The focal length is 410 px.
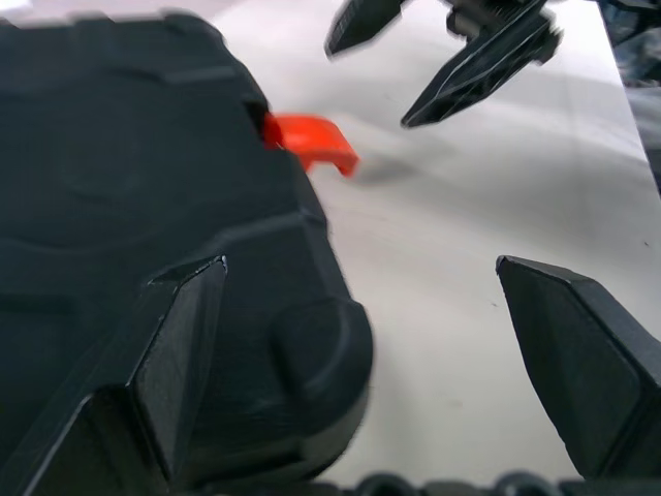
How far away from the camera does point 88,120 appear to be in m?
0.15

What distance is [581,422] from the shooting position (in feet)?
0.23

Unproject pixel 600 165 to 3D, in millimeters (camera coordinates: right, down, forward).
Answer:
(179, -54, 270)

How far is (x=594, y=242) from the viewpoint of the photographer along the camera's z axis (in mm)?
218

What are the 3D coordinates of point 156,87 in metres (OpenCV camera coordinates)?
(-0.071, -0.065, 0.165)

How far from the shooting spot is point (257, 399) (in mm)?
89

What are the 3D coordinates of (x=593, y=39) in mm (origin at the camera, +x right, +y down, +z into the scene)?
(280, -222, 433)

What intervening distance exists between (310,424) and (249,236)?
2.11 inches

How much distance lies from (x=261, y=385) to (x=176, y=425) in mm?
25

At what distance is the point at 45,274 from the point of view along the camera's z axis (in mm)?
103

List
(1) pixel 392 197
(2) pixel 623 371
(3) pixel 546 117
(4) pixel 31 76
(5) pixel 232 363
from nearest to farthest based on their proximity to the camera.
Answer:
(2) pixel 623 371 < (5) pixel 232 363 < (4) pixel 31 76 < (1) pixel 392 197 < (3) pixel 546 117

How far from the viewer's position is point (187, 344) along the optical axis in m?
0.08

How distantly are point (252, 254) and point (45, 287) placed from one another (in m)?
0.05

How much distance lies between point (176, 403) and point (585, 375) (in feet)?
0.23

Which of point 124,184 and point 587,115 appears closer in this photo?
point 124,184

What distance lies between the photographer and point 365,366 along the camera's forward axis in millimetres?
99

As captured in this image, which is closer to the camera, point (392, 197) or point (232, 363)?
point (232, 363)

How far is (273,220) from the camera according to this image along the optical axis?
0.12m

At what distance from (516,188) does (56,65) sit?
240 mm

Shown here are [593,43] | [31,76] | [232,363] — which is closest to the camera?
[232,363]

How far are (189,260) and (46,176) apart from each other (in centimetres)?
6.0

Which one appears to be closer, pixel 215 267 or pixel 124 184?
pixel 215 267

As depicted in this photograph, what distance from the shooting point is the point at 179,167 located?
0.13 meters
